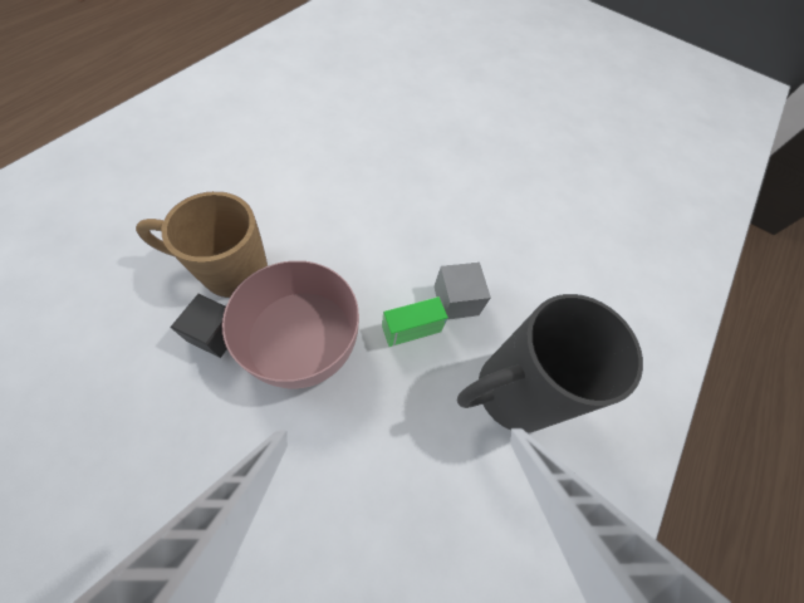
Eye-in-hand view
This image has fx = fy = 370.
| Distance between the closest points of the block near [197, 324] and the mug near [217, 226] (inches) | 0.5 |
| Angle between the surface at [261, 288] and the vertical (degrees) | 7 |
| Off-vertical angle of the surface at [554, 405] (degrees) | 0 |
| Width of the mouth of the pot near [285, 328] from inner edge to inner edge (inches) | 4.1 |
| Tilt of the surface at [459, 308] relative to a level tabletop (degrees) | 90 |
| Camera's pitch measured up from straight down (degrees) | 27 |
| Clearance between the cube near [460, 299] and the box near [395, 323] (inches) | 0.2 |
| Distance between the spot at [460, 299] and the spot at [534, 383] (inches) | 4.5 |
